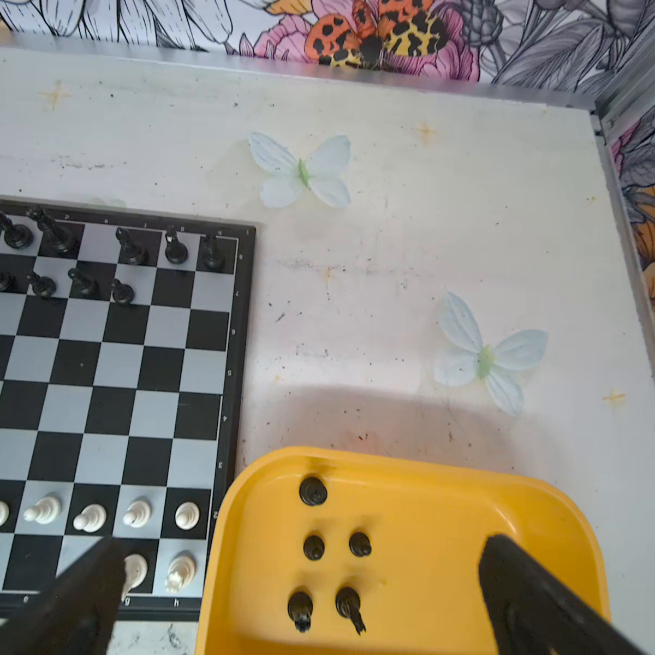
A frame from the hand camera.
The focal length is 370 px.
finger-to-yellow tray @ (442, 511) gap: 0.24 m
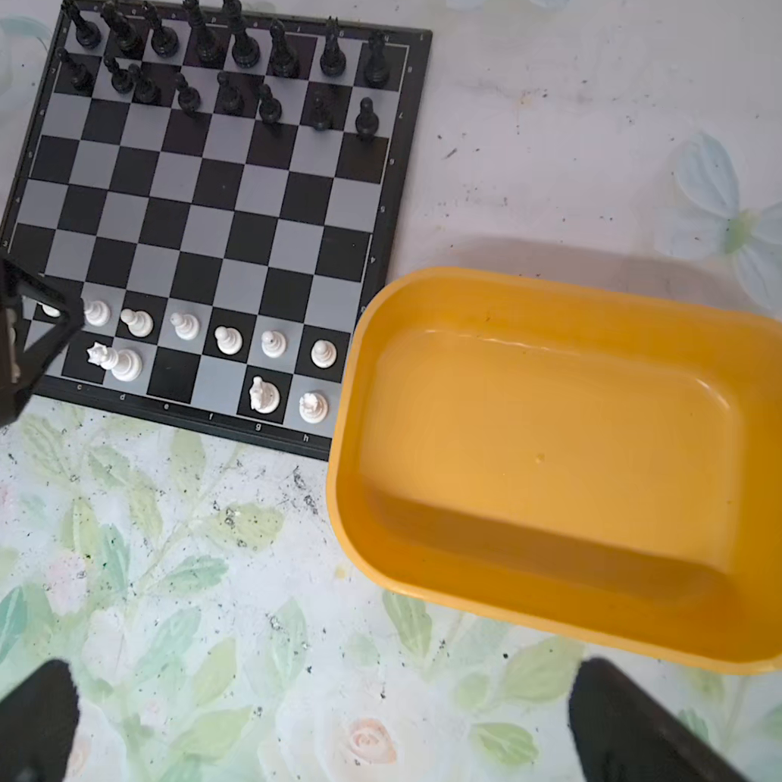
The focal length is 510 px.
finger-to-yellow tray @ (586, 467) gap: 0.27 m
